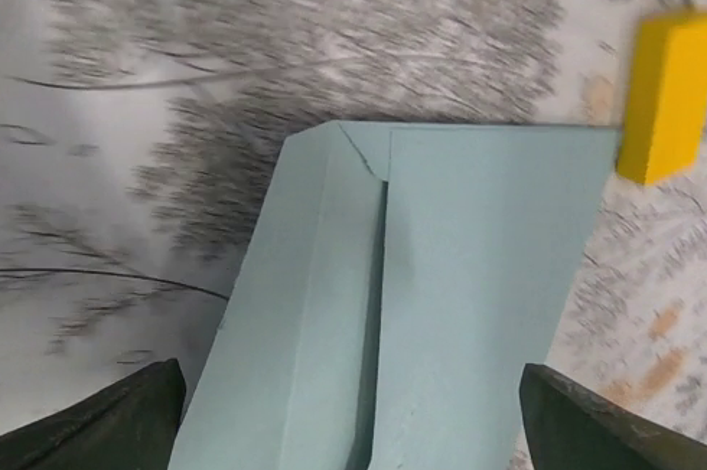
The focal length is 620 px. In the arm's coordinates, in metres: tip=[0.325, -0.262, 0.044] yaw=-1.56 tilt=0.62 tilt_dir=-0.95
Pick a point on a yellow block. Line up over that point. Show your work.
Yellow block: pixel (678, 41)
Going straight down, the gripper lands at: (297, 323)
Gap right in the image ≈ 0.119 m
Gap up in the image ≈ 0.067 m
Image right, in the arm's axes = (cos(yaw), sin(yaw)) = (cos(-1.56), sin(-1.56)) = (0.011, -1.000)
Image up, in the arm's axes = (-sin(yaw), cos(yaw)) = (1.000, 0.011)
Move = gap right * image right + gap up * image up = 0.119 * (0.011, -1.000) + 0.067 * (1.000, 0.011) = (0.068, -0.118) m
Target = tip + move = (0.325, -0.262) + (0.068, -0.118) = (0.393, -0.380) m
Length of the move = sqrt(0.068^2 + (-0.118)^2) = 0.136 m
Lined up before moving (within 0.02 m)? 0.136 >= 0.02, so no
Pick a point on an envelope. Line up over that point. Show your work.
Envelope: pixel (351, 428)
Going straight down, the gripper lands at: (297, 323)
Gap right in the image ≈ 0.017 m
Gap up in the image ≈ -0.044 m
Image right, in the arm's axes = (cos(yaw), sin(yaw)) = (cos(-1.56), sin(-1.56)) = (0.011, -1.000)
Image up, in the arm's axes = (-sin(yaw), cos(yaw)) = (1.000, 0.011)
Move = gap right * image right + gap up * image up = 0.017 * (0.011, -1.000) + (-0.044) * (1.000, 0.011) = (-0.044, -0.017) m
Target = tip + move = (0.325, -0.262) + (-0.044, -0.017) = (0.281, -0.279) m
Length of the move = sqrt((-0.044)^2 + (-0.017)^2) = 0.047 m
Lined up before moving (within 0.02 m)? 0.047 >= 0.02, so no
